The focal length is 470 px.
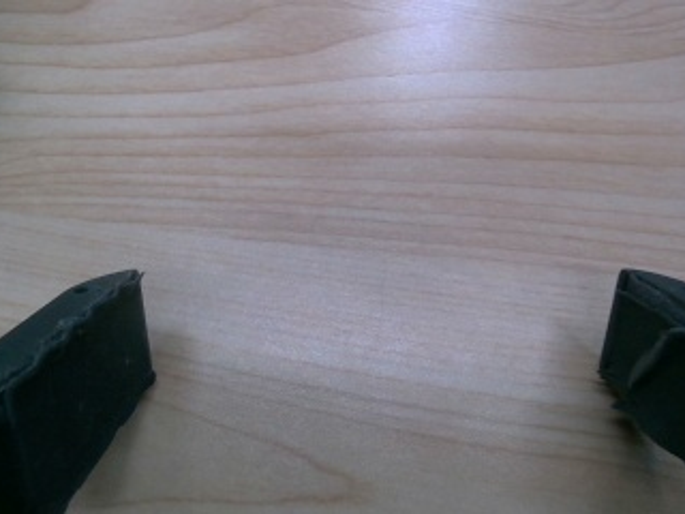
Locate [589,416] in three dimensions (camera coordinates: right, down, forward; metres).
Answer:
(0.049, 0.032, 0.092)

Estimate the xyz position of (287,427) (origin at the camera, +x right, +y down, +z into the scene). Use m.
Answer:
(-0.011, 0.033, 0.091)

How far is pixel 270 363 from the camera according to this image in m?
0.10

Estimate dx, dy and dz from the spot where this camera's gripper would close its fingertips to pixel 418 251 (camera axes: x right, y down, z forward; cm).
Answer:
(1.1, -0.8, -0.4)

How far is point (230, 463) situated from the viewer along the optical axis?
0.288 feet

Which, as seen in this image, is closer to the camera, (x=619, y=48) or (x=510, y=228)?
(x=510, y=228)

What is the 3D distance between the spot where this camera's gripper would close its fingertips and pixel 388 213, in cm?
1.8

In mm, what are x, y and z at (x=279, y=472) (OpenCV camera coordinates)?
(-12, 41, 87)

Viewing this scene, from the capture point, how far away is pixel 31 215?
0.11 metres

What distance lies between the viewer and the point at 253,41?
14.1 centimetres

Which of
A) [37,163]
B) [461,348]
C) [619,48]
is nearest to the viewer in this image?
[461,348]

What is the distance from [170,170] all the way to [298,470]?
0.258ft

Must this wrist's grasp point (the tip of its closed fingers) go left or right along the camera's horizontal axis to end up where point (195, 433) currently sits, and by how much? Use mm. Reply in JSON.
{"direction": "left", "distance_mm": 36}

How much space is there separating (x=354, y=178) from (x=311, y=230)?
0.02 metres

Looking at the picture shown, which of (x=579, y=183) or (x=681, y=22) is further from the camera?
(x=681, y=22)

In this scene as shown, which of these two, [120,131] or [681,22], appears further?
[681,22]

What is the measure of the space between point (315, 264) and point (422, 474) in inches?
1.91

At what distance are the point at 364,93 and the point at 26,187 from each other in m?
0.09

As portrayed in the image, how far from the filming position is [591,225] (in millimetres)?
112

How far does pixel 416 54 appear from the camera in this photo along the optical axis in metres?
0.14

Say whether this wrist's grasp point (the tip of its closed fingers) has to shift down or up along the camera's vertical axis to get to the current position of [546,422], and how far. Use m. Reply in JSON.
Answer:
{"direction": "down", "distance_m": 0.026}

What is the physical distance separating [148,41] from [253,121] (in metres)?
0.05

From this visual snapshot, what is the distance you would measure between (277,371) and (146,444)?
0.093ft

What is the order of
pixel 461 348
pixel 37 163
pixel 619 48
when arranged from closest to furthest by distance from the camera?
pixel 461 348
pixel 37 163
pixel 619 48

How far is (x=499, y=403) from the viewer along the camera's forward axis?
0.306ft

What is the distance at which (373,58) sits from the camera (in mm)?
137

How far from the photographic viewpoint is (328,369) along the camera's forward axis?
9.6cm
